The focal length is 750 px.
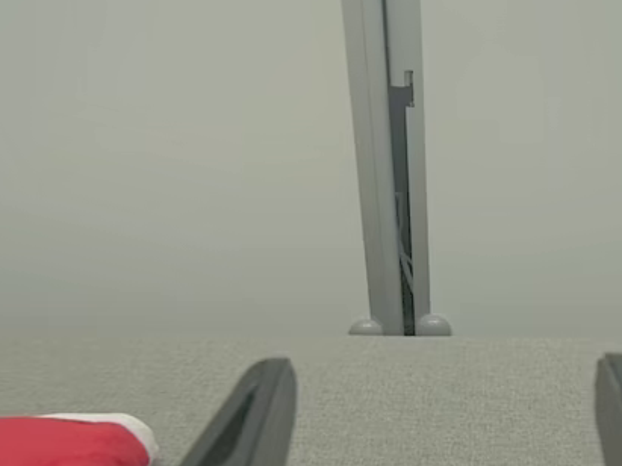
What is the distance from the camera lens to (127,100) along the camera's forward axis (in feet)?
2.599

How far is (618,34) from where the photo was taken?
66.6cm

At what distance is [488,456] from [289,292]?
48.2 centimetres

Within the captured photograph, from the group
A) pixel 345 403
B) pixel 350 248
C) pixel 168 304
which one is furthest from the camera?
pixel 168 304

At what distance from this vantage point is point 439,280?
78.1 centimetres

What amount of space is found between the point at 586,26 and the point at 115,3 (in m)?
0.441

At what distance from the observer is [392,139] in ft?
2.485

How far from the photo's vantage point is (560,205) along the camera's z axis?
724 millimetres

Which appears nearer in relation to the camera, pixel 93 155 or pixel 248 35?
pixel 248 35

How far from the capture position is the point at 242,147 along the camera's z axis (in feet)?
2.556

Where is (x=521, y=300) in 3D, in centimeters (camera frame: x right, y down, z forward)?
(22.0, 7.0, 76.5)

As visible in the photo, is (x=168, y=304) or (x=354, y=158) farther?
(x=168, y=304)

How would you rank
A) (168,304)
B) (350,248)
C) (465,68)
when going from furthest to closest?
1. (168,304)
2. (350,248)
3. (465,68)

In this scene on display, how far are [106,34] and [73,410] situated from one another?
17.83 inches

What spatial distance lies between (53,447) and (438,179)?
50.7 centimetres

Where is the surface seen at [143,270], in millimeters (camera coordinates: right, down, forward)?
(-179, 42, 846)

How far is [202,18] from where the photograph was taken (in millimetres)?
752

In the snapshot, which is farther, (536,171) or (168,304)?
(168,304)

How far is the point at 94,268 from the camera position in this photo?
2.813 feet

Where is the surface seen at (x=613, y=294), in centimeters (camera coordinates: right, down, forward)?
(31.2, 6.2, 73.7)

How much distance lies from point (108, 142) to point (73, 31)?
0.108 meters

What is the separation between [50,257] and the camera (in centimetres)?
86.6

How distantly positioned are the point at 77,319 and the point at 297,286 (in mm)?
256
